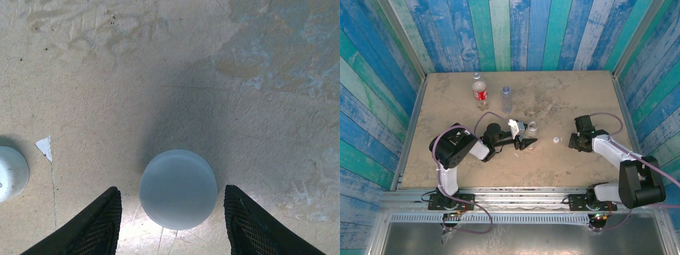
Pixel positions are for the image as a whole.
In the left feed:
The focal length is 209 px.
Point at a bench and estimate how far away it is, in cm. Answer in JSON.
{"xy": [106, 64], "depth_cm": 11.1}
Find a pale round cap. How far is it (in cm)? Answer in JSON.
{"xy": [178, 188], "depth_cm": 9.8}
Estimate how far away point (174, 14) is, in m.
0.107
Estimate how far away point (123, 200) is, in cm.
11.7
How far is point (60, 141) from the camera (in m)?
0.117
